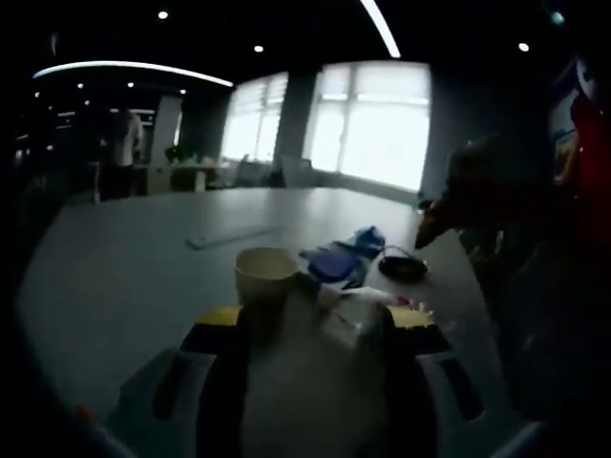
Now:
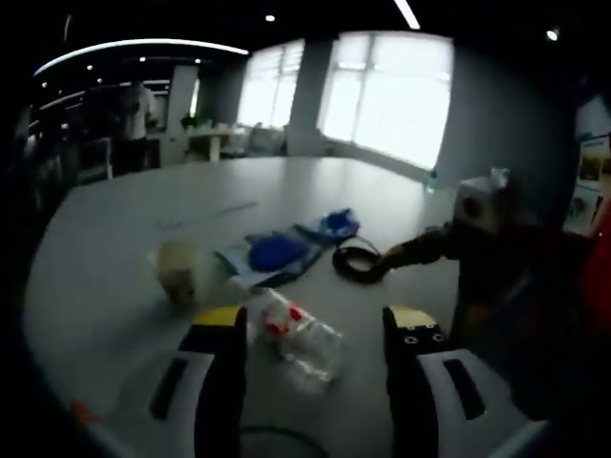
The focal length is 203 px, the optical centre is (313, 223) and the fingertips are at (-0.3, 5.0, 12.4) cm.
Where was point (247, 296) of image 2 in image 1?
[337, 299]
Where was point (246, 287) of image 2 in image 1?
[338, 292]
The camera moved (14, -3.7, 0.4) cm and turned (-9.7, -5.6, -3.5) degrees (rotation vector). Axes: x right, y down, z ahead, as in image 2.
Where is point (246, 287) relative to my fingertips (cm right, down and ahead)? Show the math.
Match in image 1: (338, 292)
Lens distortion: small
With the camera's turn undone = (338, 292) rotated by (9.7, 5.6, 3.5) degrees = (354, 258)
Parallax in x = 354 - 246 = 108 px
Pixels from centre = 354 - 313 = 41 px
Depth = (focal length * move right - pixels from centre * move ahead) / parallax = (203 * 14 - 41 * 0.4) / 108 = (2842 - 16.4) / 108 = 2825.6 / 108 = 26.2 cm
Right of the camera ~ -9.3 cm
Down from the camera ~ 8.9 cm
Offset = (right, down, depth) - fingertips = (-9.3, 8.9, 26.2) - (-0.3, 5.0, 12.4) = (-9.0, 3.9, 13.8) cm
Between the fingers? no
